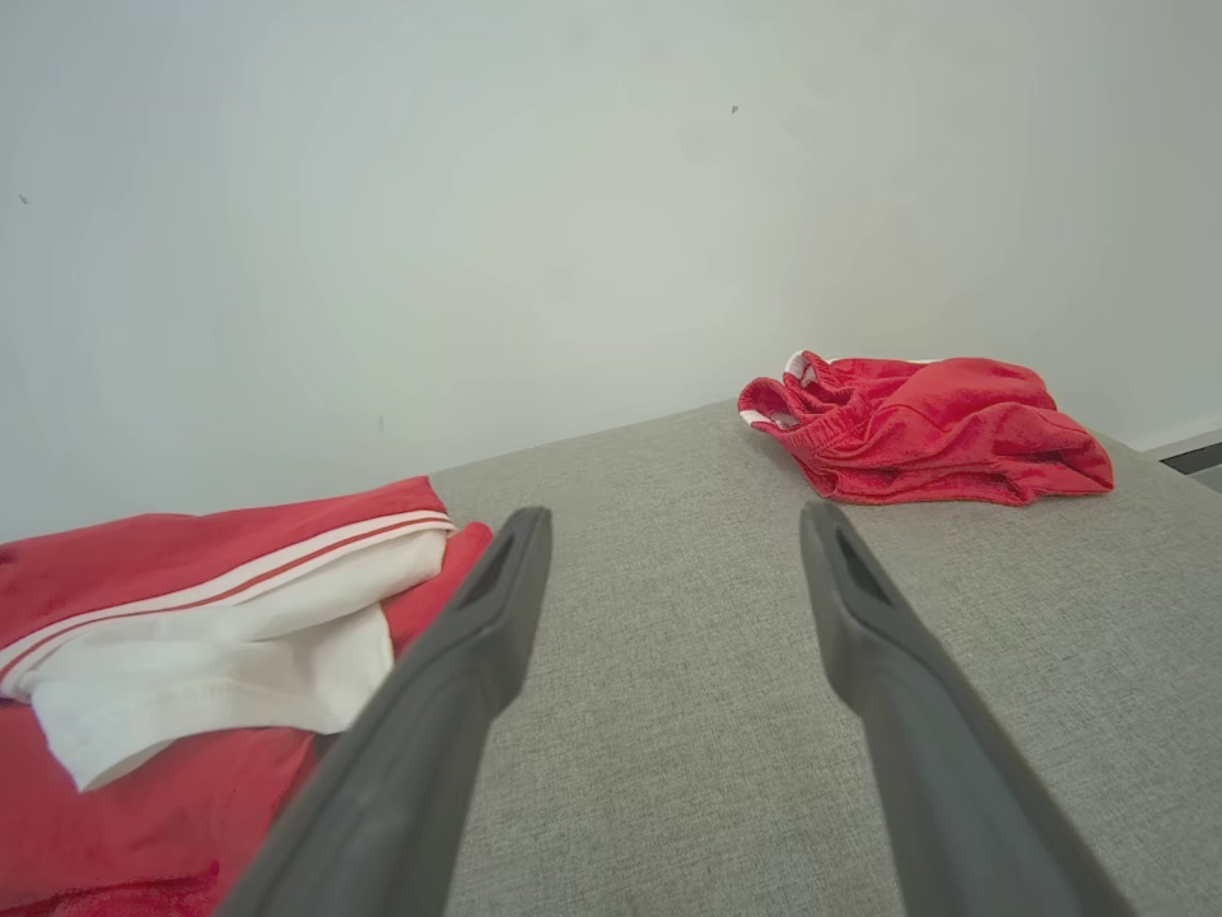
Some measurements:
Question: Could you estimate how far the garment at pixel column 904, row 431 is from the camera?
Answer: 310 millimetres

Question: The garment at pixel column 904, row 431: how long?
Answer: 181 millimetres

